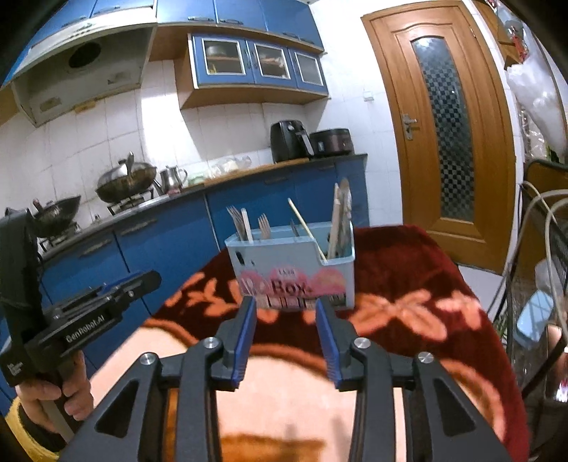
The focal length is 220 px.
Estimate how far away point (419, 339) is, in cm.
20.9
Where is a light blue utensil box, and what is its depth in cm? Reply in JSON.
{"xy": [283, 270], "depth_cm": 30.7}
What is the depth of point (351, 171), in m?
1.403
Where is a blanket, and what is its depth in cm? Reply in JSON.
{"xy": [415, 304], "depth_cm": 27.5}
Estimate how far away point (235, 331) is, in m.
0.088
